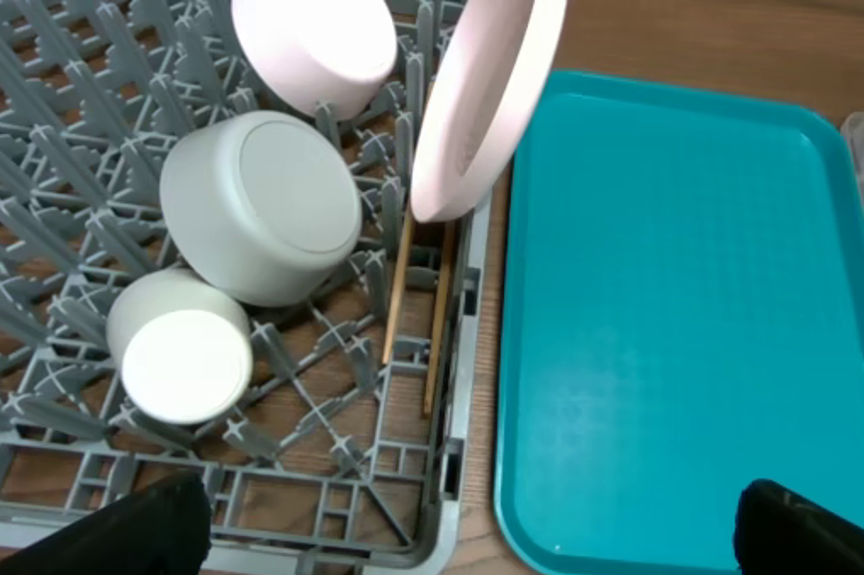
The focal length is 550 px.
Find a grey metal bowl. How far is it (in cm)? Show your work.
Pixel: (262, 204)
Edges: (190, 134), (330, 273)
Size in pixels = √((330 − 190)² + (273 − 134)²) = 197 px
Actual size ≈ 10.5 cm
Distance = focal length × actual size / size in pixels = 550 × 10.5 / 197 = 29.3 cm
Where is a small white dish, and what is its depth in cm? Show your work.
Pixel: (313, 44)
Edges: (248, 60), (396, 60)
Size in pixels = 396 − 248 = 148 px
Actual size ≈ 9.9 cm
Distance = focal length × actual size / size in pixels = 550 × 9.9 / 148 = 36.8 cm
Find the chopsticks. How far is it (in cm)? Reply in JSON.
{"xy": [394, 314], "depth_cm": 37.7}
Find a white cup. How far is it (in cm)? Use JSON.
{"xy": [187, 362], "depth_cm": 25.7}
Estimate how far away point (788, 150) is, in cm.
50.2
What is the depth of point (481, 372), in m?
0.39
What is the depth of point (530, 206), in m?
0.44
